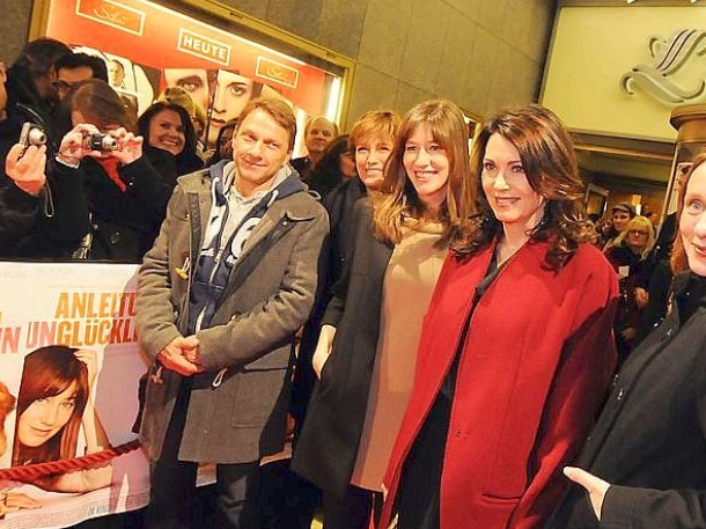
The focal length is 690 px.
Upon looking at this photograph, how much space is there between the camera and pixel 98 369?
2279 mm

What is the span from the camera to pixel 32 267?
6.81ft

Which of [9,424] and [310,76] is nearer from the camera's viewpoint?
[9,424]

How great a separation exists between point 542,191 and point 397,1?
574 centimetres

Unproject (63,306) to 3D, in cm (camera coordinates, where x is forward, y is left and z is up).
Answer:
(216, 89, -13)

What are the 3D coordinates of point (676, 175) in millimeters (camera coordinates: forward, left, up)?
(4957, -2365, 652)

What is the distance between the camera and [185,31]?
507 centimetres

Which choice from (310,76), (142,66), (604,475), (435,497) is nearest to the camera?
(604,475)

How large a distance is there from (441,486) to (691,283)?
731 mm

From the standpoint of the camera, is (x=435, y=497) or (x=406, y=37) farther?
(x=406, y=37)

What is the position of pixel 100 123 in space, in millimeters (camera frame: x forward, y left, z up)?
(2481, 890, 497)

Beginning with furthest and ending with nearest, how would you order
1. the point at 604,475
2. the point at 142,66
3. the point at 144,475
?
the point at 142,66
the point at 144,475
the point at 604,475

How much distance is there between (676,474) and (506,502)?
493 mm

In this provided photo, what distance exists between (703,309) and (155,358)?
1.61 meters

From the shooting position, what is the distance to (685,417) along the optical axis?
112 centimetres

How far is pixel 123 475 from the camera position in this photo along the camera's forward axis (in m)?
2.39

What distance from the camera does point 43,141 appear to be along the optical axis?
2.08 metres

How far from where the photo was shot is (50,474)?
220cm

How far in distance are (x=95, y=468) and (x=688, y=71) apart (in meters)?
8.20

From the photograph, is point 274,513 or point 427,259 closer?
point 427,259

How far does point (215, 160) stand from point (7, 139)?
1.65 m

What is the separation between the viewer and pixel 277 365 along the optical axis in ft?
7.46

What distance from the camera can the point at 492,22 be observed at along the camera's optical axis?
8161 mm
